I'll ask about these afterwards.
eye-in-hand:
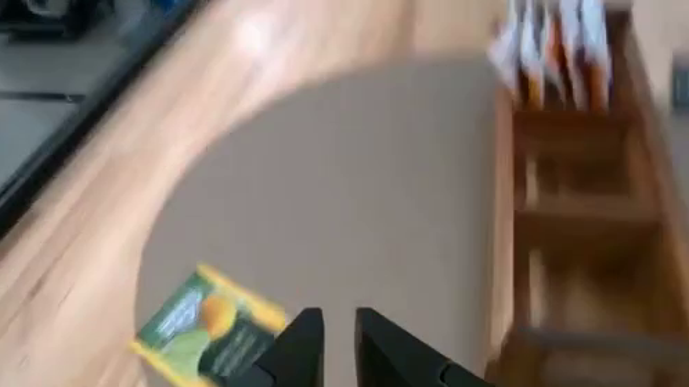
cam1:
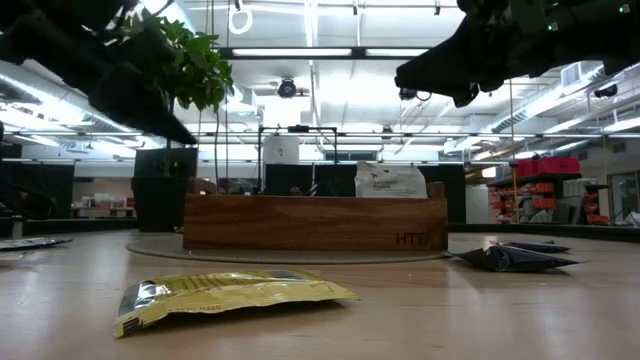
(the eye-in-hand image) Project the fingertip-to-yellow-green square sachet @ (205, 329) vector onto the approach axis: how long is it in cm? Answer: 12.7 centimetres
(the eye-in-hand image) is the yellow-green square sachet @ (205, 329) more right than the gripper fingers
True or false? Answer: false
